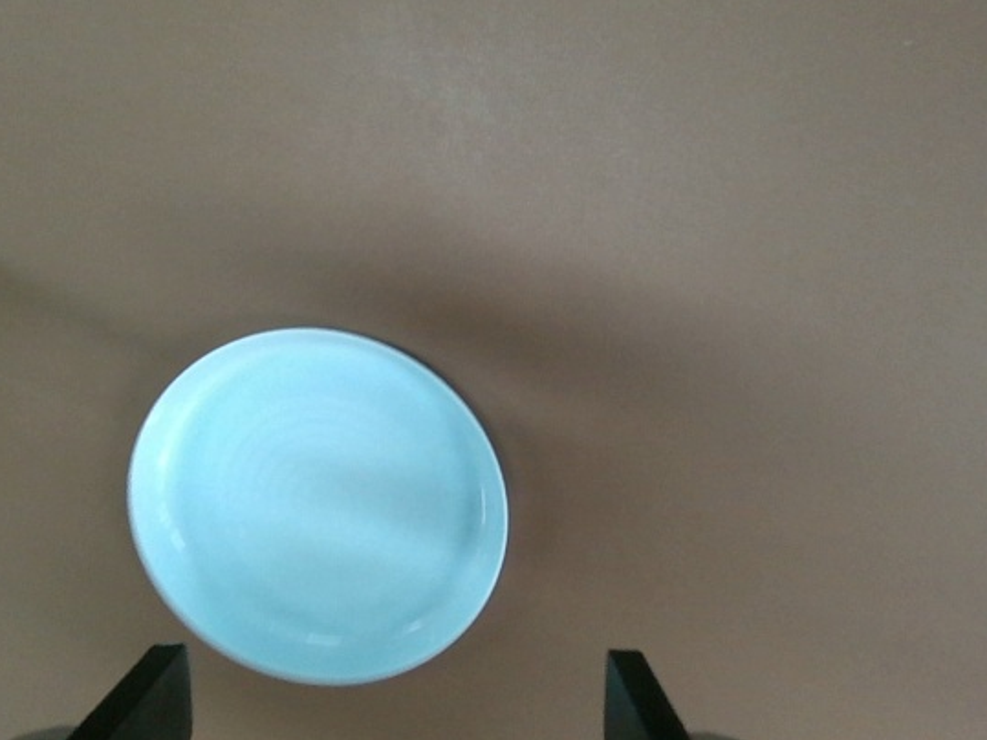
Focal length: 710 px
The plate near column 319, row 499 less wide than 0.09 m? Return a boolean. False
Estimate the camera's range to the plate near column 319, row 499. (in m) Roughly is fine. Close to 0.36 m.
